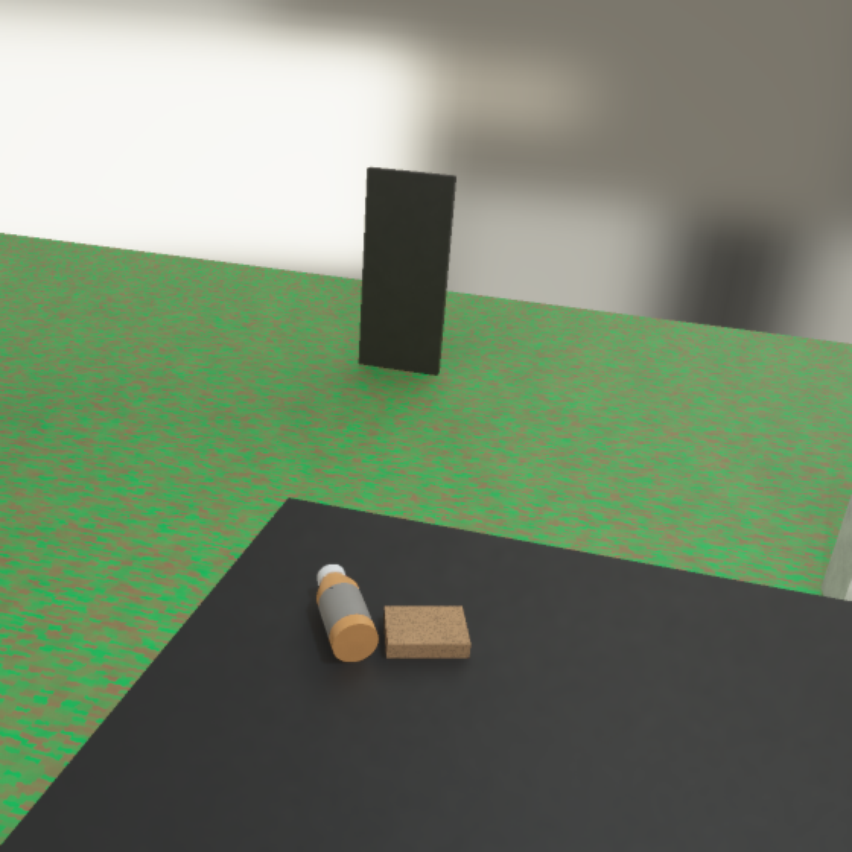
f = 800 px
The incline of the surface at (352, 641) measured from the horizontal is 90 deg.
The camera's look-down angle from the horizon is 24 deg.
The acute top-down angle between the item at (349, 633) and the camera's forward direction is 20 deg.
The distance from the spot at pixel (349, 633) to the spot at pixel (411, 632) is 2.7 in.
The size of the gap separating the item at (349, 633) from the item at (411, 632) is 0.4 in.
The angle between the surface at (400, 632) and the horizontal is 0 deg.
